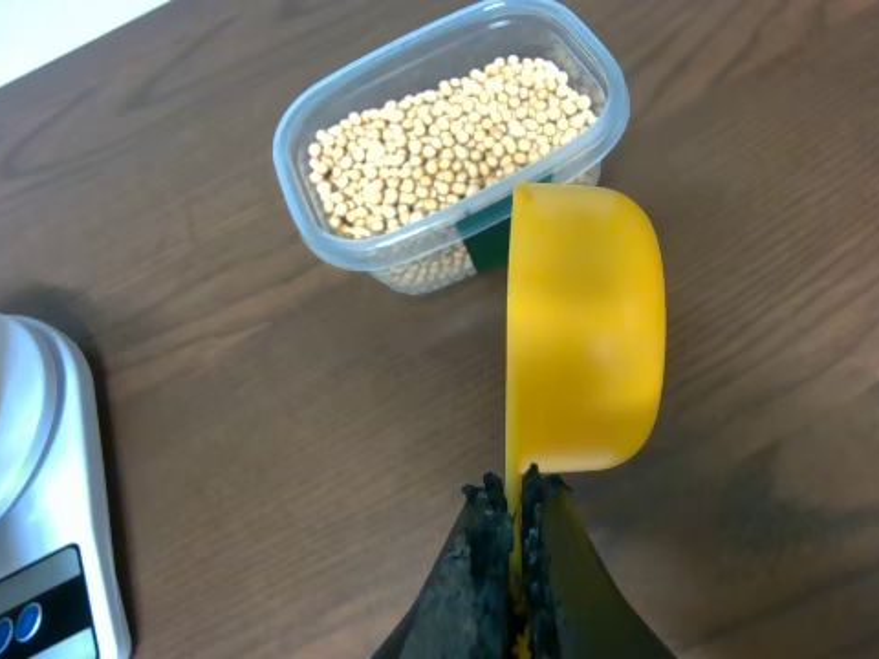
Side offset from my fingertips to the soybeans at column 444, row 136? (in cm) Round it. Tell me briefly.
Answer: Just about 3 cm left.
quick check: the yellow scoop at column 585, row 330 left or right of the tool tip
Tell me briefly.
Answer: The yellow scoop at column 585, row 330? right.
Is the yellow scoop at column 585, row 330 beyond where the jaws end up after a 0.9 cm advance along their pointing direction?
Answer: yes
In the direction the fingers point, how far is the soybeans at column 444, row 136 ahead of the jaws? (in cm) Round it. Tell me briefly.
Answer: Looks like 23 cm.
